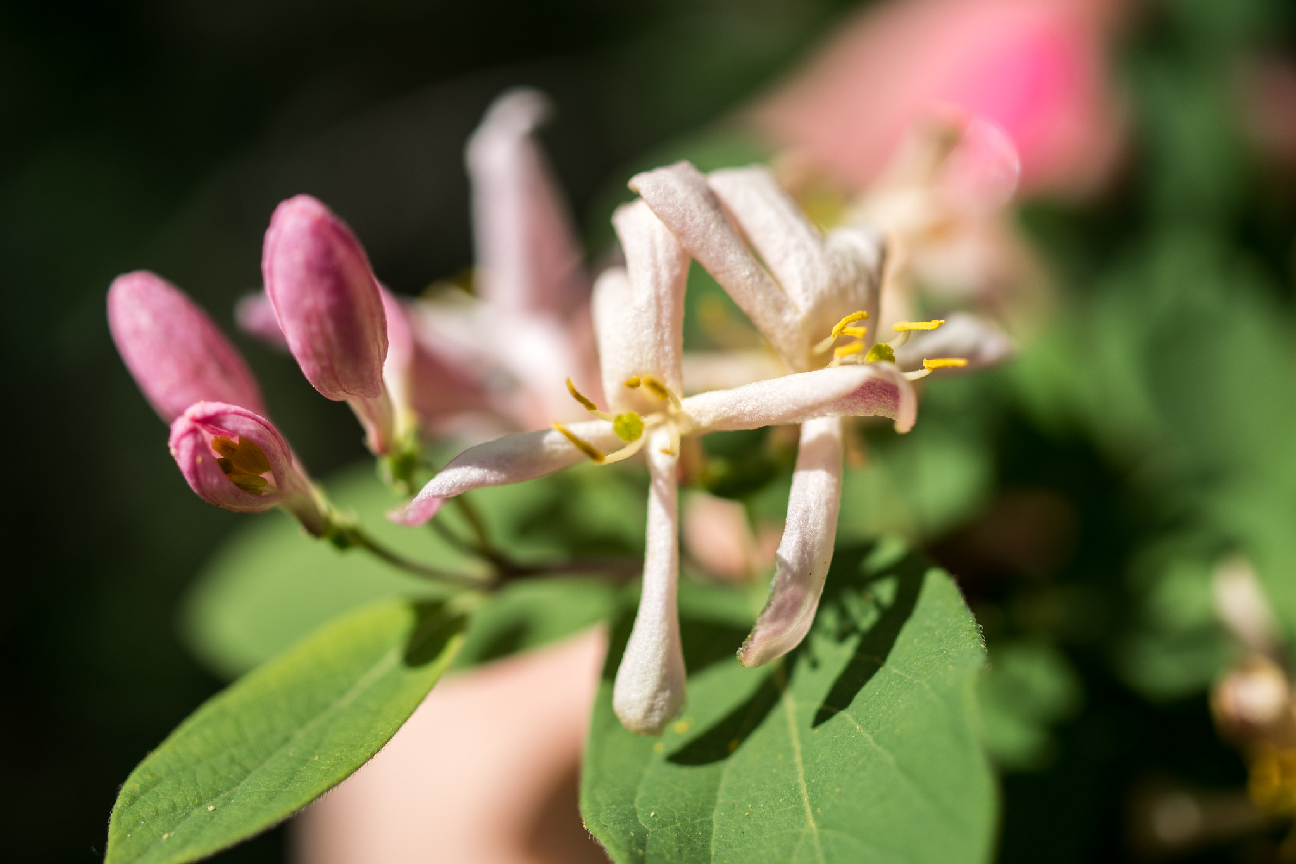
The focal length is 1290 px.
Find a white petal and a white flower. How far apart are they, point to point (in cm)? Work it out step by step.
White petal: at (656, 610), depth ≈ 5.7 cm
White flower: at (657, 430), depth ≈ 6.1 cm
Offset across the image ≈ 0.8 cm
Depth offset = 6.1 − 5.7 = 0.4 cm
Distance = √(offset across the image² + depth offset²) = √(0.8² + 0.4²) = 0.9 cm
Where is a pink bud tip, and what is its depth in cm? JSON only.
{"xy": [326, 299], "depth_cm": 5.5}
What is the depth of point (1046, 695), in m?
0.09
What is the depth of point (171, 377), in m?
0.06
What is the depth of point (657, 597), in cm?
5.7
